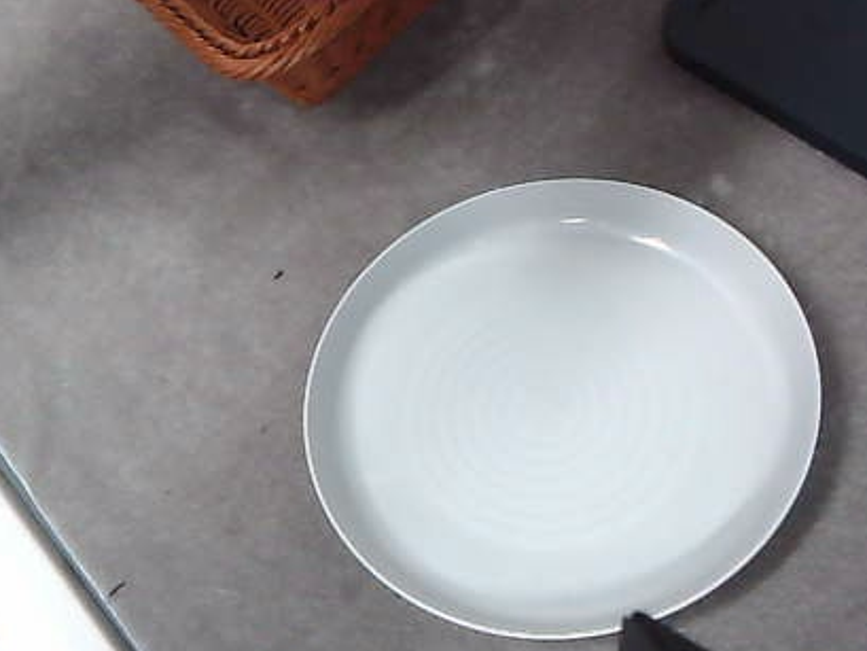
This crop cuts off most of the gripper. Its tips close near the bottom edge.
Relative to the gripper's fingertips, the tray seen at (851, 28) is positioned 220 millimetres right, 78 millimetres up and 312 millimetres forward.
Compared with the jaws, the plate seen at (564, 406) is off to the right.
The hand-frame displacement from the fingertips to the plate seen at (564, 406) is 100 millimetres right, 57 millimetres down and 240 millimetres forward.
